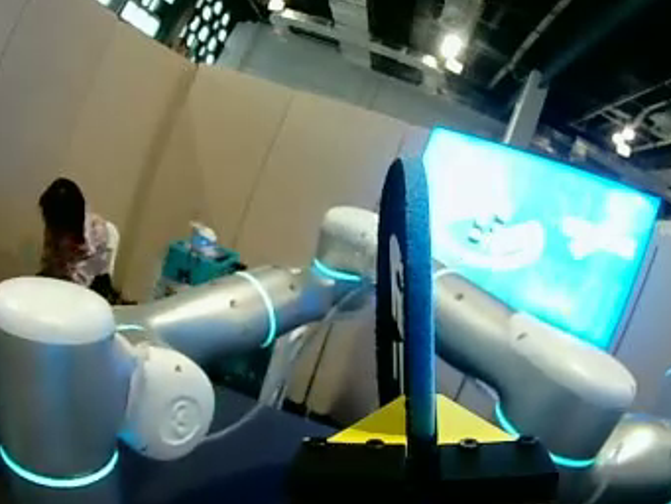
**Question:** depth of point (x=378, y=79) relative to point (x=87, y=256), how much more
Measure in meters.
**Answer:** Measured from the camera, point (x=378, y=79) sits behind point (x=87, y=256) by 6.35 m.

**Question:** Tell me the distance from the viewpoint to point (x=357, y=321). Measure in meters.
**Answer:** From the lens, point (x=357, y=321) is about 2.34 m away.

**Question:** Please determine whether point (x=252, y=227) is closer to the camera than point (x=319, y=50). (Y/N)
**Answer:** Y

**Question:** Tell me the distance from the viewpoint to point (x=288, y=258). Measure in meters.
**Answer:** The distance from the camera to point (x=288, y=258) is 2.48 m.

